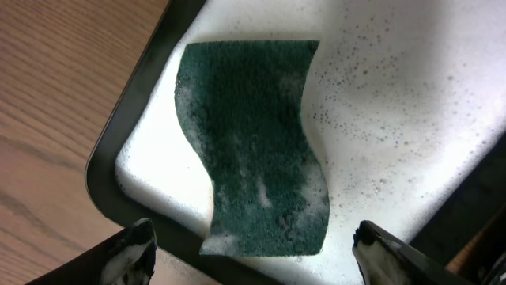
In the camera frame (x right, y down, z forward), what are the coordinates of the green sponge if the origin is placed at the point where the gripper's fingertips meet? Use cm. (-0.6, -6.9, 4.5)
